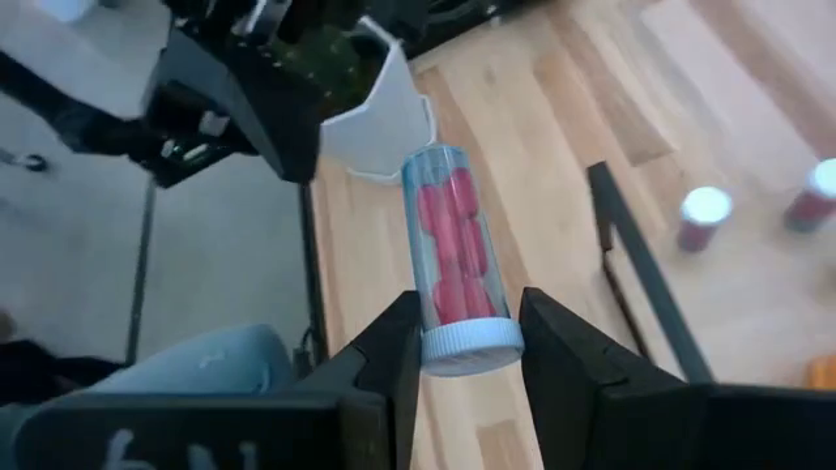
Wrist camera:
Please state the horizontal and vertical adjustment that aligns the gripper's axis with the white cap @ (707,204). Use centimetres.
Shift 17.8 cm right and 2.3 cm down.
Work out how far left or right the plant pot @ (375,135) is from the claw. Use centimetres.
Estimate: 5.9 cm left.
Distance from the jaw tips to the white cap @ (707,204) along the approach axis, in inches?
Around 6.9 in to go.
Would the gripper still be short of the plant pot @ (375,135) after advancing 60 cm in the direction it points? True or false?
false
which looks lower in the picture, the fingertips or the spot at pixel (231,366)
In the picture, the spot at pixel (231,366) appears lower than the fingertips.
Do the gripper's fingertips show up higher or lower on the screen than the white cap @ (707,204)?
The gripper's fingertips are lower in the shot.
